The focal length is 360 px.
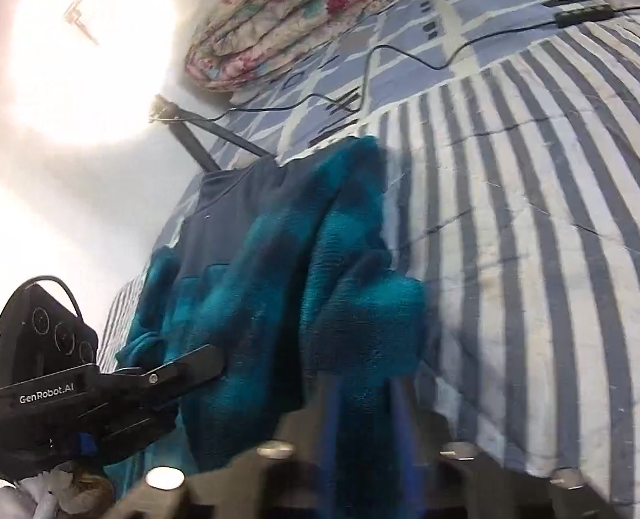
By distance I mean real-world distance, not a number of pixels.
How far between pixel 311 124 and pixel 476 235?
0.367 metres

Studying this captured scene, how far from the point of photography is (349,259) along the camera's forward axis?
0.173 m

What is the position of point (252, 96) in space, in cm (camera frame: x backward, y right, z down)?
(-96.9, -20.3, -47.3)

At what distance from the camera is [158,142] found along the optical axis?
84.9 cm

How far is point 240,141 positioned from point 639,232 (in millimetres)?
485

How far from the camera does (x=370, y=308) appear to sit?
0.475 feet

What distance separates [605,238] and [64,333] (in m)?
0.314

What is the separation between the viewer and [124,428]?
177 mm

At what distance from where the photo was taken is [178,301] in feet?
1.245

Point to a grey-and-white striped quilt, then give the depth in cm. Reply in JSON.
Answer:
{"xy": [620, 260], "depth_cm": 11.9}

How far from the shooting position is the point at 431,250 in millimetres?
196

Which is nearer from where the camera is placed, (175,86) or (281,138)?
(281,138)

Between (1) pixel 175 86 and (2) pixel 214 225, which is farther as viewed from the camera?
(1) pixel 175 86

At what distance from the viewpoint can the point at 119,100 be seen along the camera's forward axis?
0.770 metres

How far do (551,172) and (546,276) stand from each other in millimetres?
69

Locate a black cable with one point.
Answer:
(408, 54)

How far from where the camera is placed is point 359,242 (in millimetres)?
184

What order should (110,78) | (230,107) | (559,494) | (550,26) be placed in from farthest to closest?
(230,107) → (110,78) → (550,26) → (559,494)

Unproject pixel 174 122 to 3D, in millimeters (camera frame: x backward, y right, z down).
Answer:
(-449, -202, -189)
